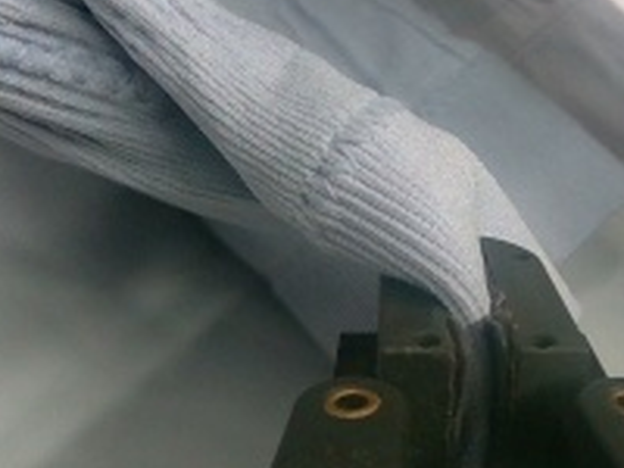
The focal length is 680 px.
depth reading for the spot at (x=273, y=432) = 15.5cm.
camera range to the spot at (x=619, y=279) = 21.4cm.
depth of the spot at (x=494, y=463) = 8.3cm.
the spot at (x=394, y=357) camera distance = 8.1cm.
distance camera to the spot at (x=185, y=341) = 16.2cm.
